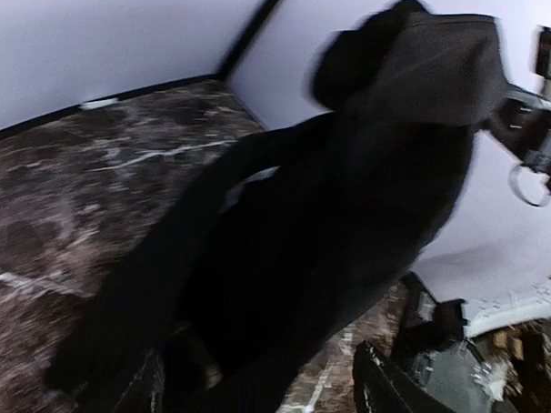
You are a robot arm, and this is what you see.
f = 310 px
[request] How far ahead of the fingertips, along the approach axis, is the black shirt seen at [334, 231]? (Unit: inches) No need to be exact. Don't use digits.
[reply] Six inches
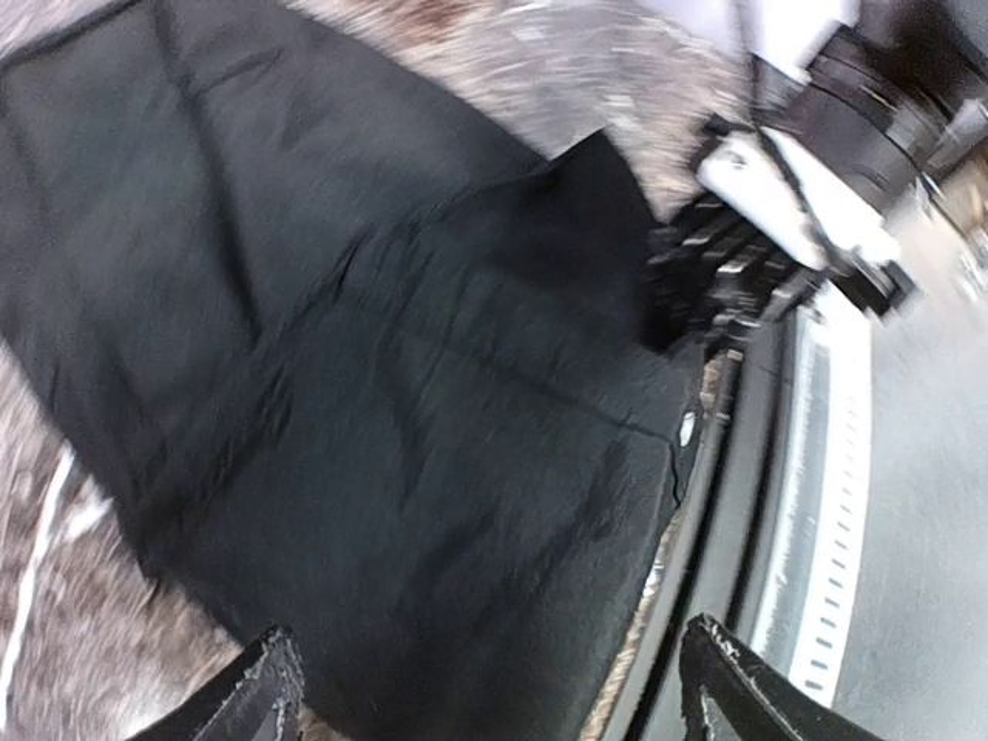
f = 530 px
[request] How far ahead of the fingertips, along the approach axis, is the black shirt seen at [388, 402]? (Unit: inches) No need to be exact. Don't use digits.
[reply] Four inches
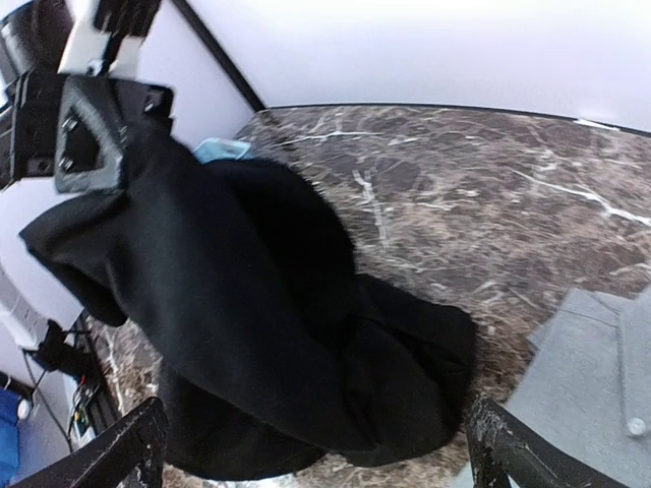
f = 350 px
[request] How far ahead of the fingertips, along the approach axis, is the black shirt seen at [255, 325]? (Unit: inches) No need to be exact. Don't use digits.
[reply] Two inches
